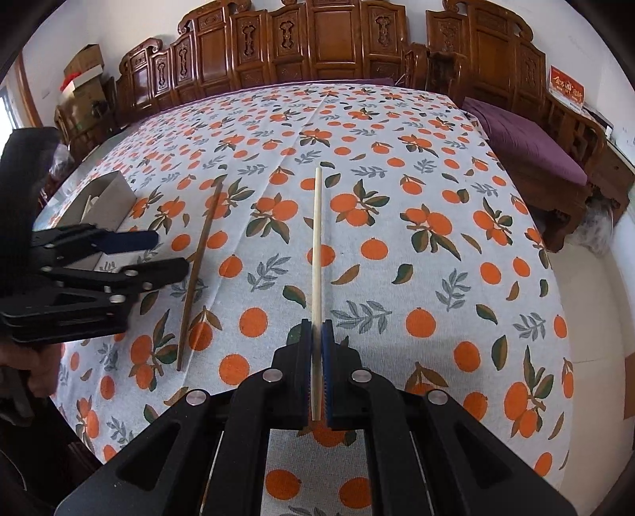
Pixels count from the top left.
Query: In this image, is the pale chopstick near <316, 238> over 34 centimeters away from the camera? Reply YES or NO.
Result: NO.
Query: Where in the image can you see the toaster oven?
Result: I can't find the toaster oven in this picture.
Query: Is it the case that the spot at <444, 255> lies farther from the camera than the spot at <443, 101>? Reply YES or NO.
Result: NO.
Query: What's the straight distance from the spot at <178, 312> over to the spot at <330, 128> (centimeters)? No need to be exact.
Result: 32 centimeters.
